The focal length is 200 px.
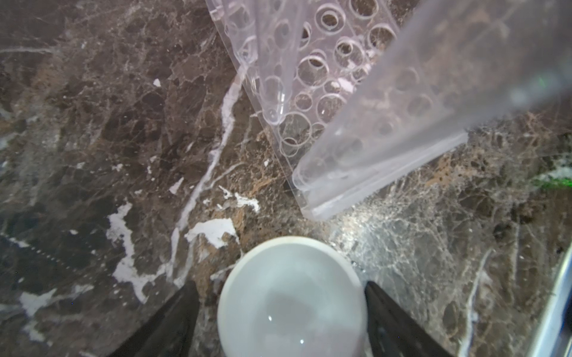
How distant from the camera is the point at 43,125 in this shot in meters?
0.12

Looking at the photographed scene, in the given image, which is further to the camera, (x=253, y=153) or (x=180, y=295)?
(x=253, y=153)

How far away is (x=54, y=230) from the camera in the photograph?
0.360 feet

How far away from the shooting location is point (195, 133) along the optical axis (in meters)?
0.12

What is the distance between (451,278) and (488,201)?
4.9 cm

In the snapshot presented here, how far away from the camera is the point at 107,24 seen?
4.89 inches

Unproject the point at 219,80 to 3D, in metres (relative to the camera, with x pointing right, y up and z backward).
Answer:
(-0.036, 0.056, -0.123)

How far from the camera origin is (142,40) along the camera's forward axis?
0.12 meters

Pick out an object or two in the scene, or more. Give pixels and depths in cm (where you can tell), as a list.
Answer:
- white dish (290, 297)
- marble table (92, 123): 11.7 cm
- tube rack (325, 70): 12.5 cm

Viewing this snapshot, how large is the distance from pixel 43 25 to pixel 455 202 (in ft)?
0.89

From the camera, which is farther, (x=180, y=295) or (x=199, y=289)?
(x=199, y=289)

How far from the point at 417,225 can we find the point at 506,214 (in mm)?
56

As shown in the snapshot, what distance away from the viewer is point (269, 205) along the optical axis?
0.379ft

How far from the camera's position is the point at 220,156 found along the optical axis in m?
0.12

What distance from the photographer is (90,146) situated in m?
0.12

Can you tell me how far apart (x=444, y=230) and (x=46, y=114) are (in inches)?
9.53

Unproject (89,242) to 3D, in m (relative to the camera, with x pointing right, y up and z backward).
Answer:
(-0.104, -0.033, -0.110)
